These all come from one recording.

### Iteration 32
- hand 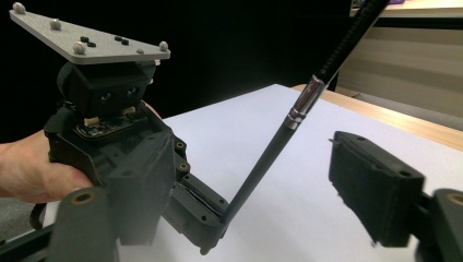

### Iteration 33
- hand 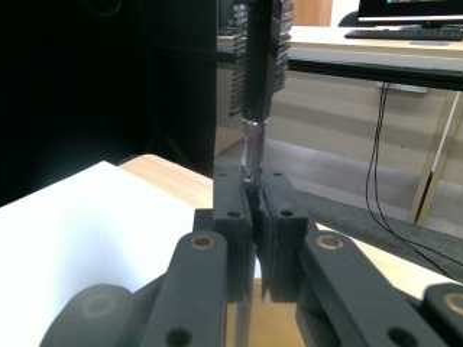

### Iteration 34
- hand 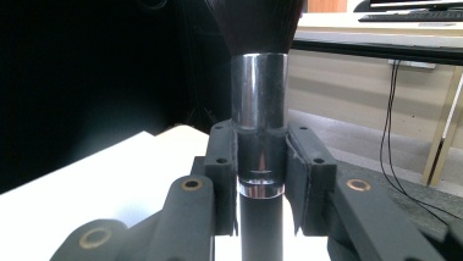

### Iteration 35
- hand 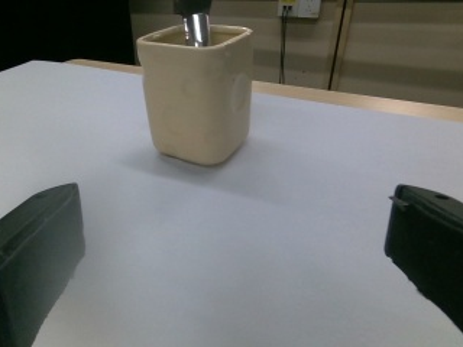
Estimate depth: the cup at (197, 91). Close to 24.4 cm.
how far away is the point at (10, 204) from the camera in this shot Roughly 24.8 cm.
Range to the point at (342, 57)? The depth is 139.2 cm.
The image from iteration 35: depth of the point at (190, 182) The point at (190, 182) sits about 27.2 cm away.
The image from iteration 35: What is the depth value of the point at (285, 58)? The depth is 147.0 cm.
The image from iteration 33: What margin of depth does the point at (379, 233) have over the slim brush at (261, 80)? 134.2 cm more distance.
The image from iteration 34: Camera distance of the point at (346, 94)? I'd estimate 134.1 cm.
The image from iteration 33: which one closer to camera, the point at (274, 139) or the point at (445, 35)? The point at (445, 35) is in front.
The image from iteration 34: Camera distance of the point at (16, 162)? I'd say 107.0 cm.
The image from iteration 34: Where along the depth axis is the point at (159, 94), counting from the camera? The point at (159, 94) sits about 144.6 cm away.
